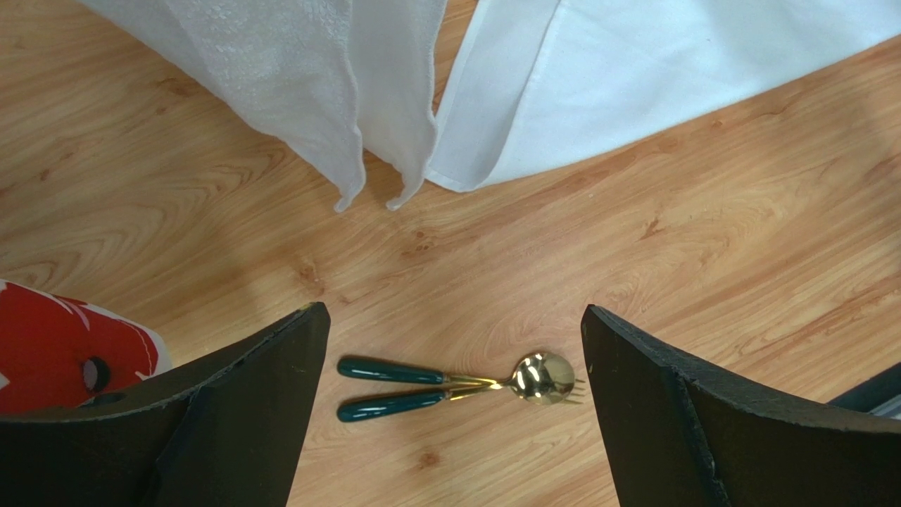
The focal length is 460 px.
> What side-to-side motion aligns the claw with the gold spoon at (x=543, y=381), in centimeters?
right 7.0
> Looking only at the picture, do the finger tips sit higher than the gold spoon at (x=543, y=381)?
yes
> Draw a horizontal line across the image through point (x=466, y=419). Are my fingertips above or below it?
above
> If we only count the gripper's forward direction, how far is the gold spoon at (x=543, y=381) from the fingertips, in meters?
0.080
